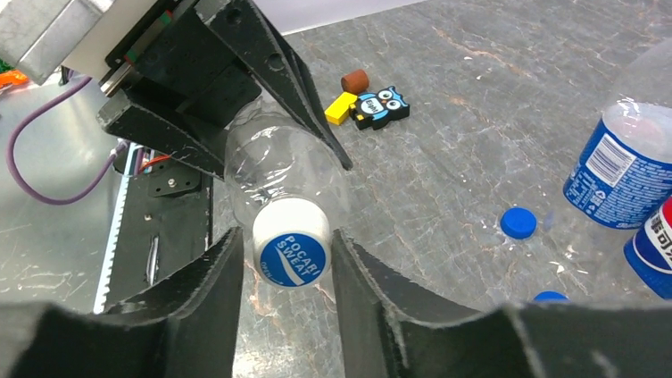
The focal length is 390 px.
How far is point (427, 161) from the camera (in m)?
0.451
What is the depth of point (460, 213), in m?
0.401
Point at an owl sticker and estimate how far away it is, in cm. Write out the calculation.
Pixel: (381, 107)
Opposite edges: (354, 119), (403, 97)
Size in the image = √((403 - 354)² + (119 - 97)²) = 54 px
Real size ≈ 7.1 cm
Depth = focal length · real size / size in the image = 390 · 7.1 / 54 = 51.3 cm
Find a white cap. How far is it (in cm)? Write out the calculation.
Pixel: (292, 235)
Opposite edges: (291, 197), (291, 287)
Size in the image = 287 - 197 = 90 px
Real size ≈ 3.4 cm
Depth = focal length · real size / size in the image = 390 · 3.4 / 90 = 14.7 cm
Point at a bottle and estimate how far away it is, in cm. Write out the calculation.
Pixel: (284, 171)
Opposite edges: (233, 209), (346, 180)
Size in the image = √((346 - 233)² + (209 - 180)²) = 117 px
Real size ≈ 5.4 cm
Depth = focal length · real size / size in the image = 390 · 5.4 / 117 = 18.0 cm
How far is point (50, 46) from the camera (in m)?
0.128
